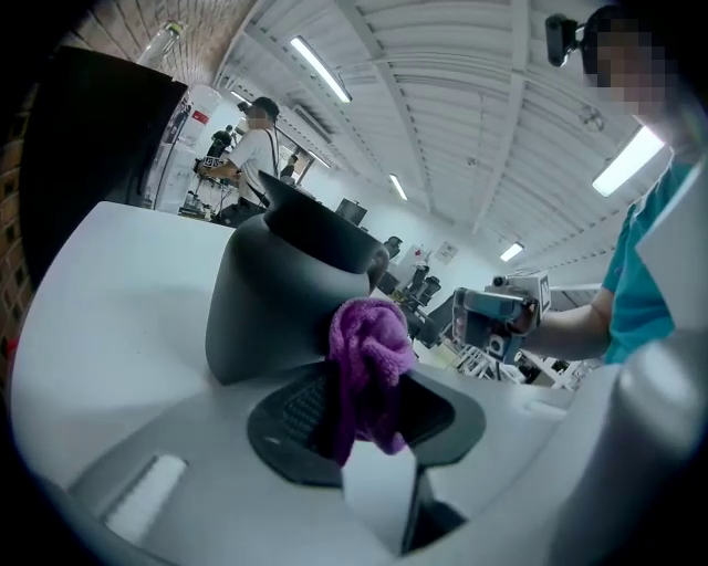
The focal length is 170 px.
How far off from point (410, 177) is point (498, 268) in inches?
137.10

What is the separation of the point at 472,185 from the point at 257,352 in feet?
12.622

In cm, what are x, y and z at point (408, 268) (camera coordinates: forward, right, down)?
(462.8, 143.9, -34.7)

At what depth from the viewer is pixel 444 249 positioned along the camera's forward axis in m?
4.551

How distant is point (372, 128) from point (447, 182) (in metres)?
2.004

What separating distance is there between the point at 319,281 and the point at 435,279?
4.863 metres

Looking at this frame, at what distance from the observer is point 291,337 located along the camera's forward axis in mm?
101

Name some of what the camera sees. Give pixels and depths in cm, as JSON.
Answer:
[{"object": "purple wad", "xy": [371, 348], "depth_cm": 9.4}]

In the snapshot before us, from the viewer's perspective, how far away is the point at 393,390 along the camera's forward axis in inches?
3.39

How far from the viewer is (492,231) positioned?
3498 mm

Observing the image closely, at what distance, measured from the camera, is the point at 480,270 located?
161.32 inches

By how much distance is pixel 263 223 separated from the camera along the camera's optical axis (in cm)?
10.5

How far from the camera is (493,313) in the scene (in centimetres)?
19.4

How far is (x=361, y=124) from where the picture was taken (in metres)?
2.836

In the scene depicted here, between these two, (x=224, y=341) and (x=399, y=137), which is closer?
(x=224, y=341)

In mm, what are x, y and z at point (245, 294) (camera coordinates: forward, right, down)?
(94, -71, 9)

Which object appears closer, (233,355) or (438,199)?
(233,355)

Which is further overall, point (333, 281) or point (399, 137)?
point (399, 137)
